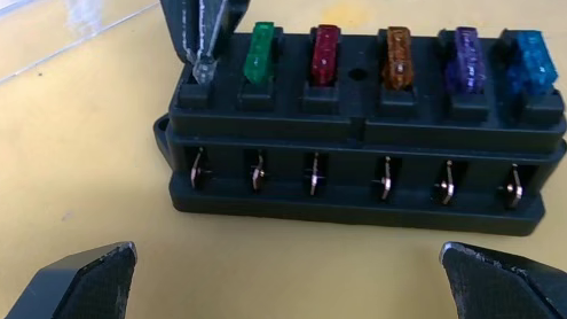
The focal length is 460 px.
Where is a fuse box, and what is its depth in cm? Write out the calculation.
Position in the image: (361, 141)
Edges: (167, 113), (563, 135)
Size in the image = √((563 − 167)² + (135 − 113)²) = 397 px
Actual size ≈ 9.1 cm
Distance = focal length × actual size ÷ size in the image = 460 × 9.1 ÷ 397 = 10.5 cm
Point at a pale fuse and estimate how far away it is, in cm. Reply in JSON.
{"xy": [203, 69], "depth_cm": 11.2}
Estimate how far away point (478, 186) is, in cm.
11.3
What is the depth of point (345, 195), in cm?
11.8
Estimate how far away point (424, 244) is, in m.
0.118
